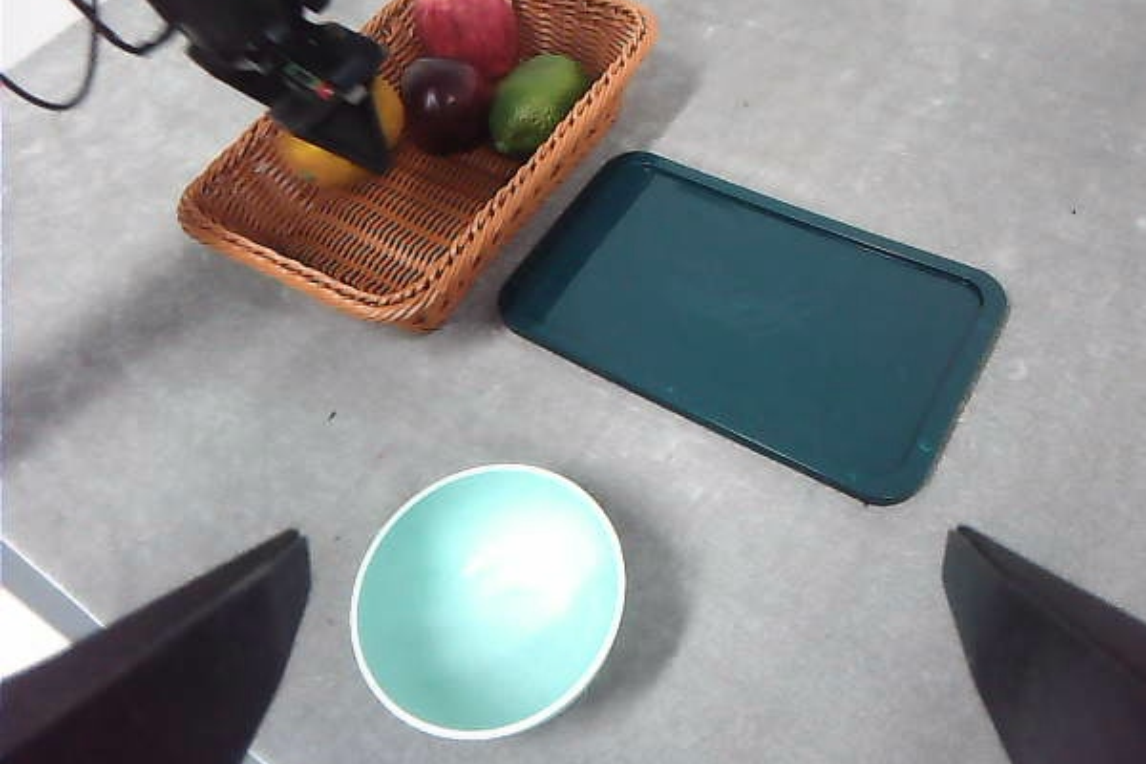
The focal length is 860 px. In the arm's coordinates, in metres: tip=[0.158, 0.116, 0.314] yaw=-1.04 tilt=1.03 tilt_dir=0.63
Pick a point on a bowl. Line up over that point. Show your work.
Bowl: at (489, 600)
Spot straight below the gripper: below the image
Gap right in the image ≈ -0.113 m
Gap up in the image ≈ 0.110 m
Image right, in the arm's axes = (cos(yaw), sin(yaw)) = (cos(-1.04), sin(-1.04)) = (0.506, -0.862)
Image up, in the arm's axes = (-sin(yaw), cos(yaw)) = (0.862, 0.506)
Move = gap right × image right + gap up × image up = -0.113 × (0.506, -0.862) + 0.110 × (0.862, 0.506) = (0.038, 0.153) m
Target = tip + move = (0.158, 0.116) + (0.038, 0.153) = (0.196, 0.269) m
Length of the move = √(0.038² + 0.153²) = 0.158 m
Lined up to begin with (within 0.02 m)? 0.158 ≥ 0.02, so no
